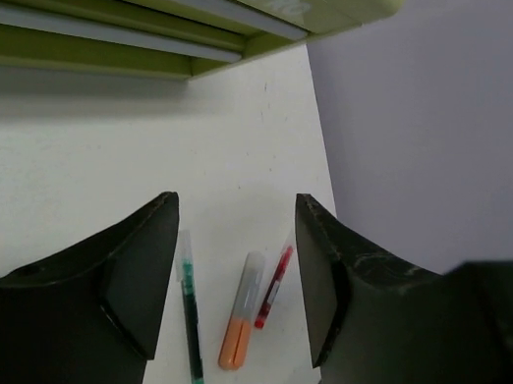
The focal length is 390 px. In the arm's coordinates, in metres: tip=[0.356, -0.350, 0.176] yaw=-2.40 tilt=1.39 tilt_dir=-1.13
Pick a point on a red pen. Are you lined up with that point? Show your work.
Red pen: at (286, 256)
Where the gripper would land if lowered vertically: (16, 230)
Error right in the picture ≈ 0.326 m
Error up in the picture ≈ 0.008 m (as if seen from straight overhead; perspective puts the point's pixel below the landing spot)
Picture right, in the arm's axes = (cos(yaw), sin(yaw)) = (cos(-2.40), sin(-2.40)) = (-0.737, -0.675)
Picture up, in the arm's axes = (-sin(yaw), cos(yaw)) = (0.675, -0.737)
Move = error right × picture right + error up × picture up = 0.326 × (-0.737, -0.675) + 0.008 × (0.675, -0.737) = (-0.235, -0.226) m
Goal = tip + move = (0.356, -0.350) + (-0.235, -0.226) = (0.121, -0.576) m
Distance to move = √((-0.235)² + (-0.226)²) = 0.326 m
Lined up (within 0.02 m)? 0.326 ≥ 0.02, so no
